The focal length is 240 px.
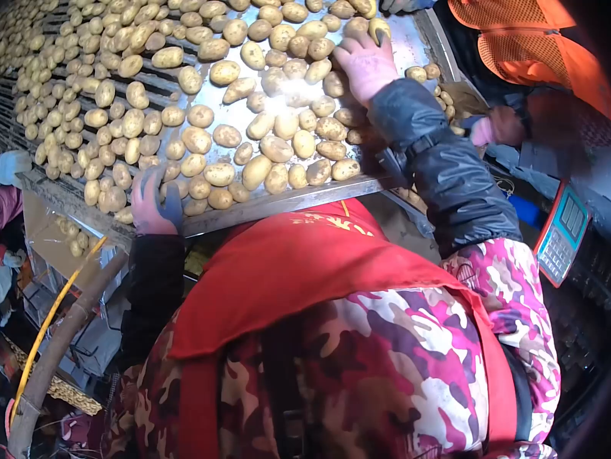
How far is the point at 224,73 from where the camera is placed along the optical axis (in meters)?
0.296

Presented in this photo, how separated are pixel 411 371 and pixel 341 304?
2.41 inches

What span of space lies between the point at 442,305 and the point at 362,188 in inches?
11.70

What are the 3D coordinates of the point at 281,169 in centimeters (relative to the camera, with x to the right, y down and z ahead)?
(-4.1, -10.3, 39.7)

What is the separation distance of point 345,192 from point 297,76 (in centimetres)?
21.5

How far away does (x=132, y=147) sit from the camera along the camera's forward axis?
322mm

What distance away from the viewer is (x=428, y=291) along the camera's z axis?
0.484 ft

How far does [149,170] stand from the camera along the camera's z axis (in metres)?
0.304

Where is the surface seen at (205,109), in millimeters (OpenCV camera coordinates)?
(-160, -199, 326)

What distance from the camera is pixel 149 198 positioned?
293 millimetres

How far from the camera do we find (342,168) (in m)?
0.404

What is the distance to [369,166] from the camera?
0.400 meters

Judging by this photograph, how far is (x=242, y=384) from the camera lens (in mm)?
98

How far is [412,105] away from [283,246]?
0.777ft

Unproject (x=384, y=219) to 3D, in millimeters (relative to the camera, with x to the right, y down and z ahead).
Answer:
(434, -58, 1242)

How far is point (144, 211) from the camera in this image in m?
0.291
